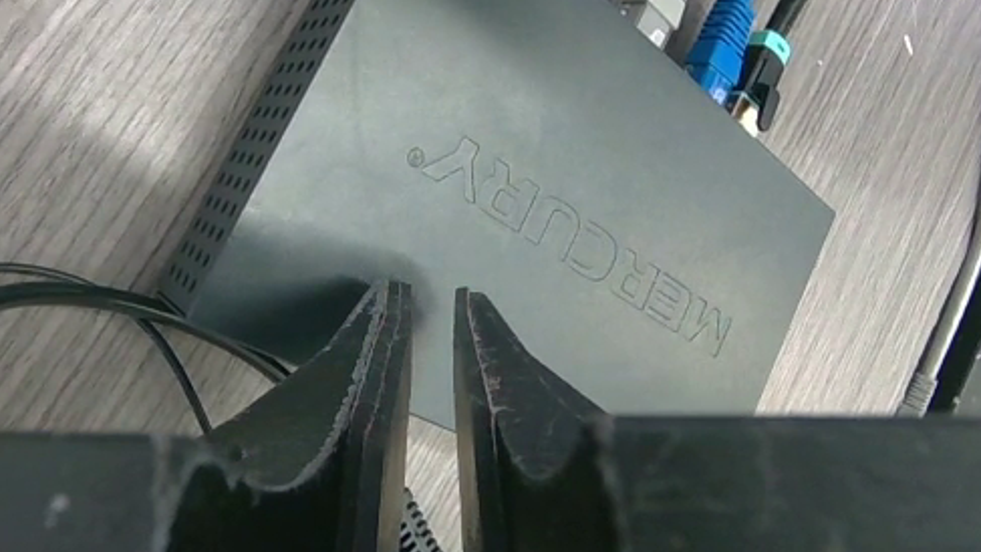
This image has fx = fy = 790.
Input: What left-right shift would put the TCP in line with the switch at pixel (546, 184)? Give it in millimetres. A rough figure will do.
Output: Right by 26 millimetres.
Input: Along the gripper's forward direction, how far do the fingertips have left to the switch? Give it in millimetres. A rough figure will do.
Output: 32 millimetres.
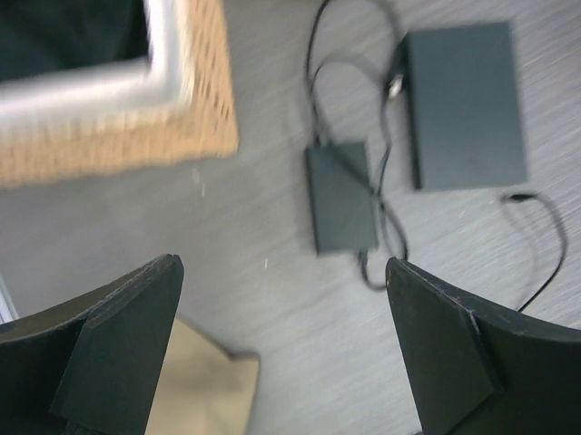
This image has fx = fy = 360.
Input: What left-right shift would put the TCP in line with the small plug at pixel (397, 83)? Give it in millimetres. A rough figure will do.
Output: Right by 110 millimetres.
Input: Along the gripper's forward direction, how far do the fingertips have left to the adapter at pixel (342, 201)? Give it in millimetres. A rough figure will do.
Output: 142 millimetres.
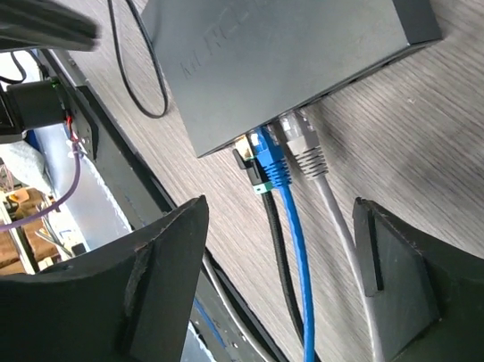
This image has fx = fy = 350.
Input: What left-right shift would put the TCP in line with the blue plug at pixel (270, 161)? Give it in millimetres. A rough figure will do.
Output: Left by 7 millimetres.
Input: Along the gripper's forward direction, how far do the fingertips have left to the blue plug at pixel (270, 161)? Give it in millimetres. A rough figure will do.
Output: 40 millimetres.
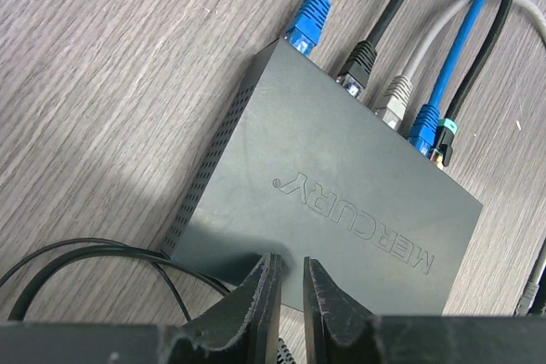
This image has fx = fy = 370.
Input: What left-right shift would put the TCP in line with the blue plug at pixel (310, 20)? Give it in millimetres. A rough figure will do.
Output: Right by 10 millimetres.
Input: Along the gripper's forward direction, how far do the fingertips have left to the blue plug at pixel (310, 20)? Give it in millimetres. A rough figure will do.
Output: 89 millimetres.
